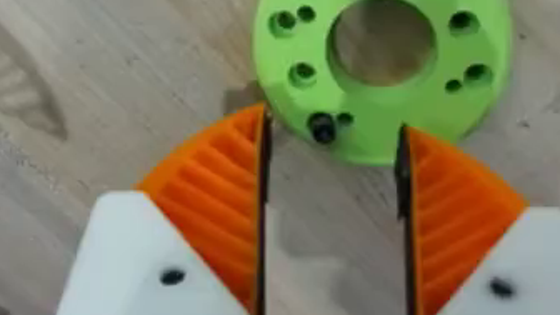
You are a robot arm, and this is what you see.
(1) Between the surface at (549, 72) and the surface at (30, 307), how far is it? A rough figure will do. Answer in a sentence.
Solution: It's about 25 centimetres.
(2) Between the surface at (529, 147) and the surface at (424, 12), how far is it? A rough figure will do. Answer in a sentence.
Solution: It's about 7 centimetres.
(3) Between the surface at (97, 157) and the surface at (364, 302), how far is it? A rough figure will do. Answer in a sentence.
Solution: It's about 13 centimetres.
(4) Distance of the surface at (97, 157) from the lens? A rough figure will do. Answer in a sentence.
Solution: That's 26 centimetres.
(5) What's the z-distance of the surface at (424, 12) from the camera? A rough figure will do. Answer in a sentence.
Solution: That's 20 centimetres.
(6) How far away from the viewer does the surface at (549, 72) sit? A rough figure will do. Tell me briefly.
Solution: Somewhere near 22 centimetres.
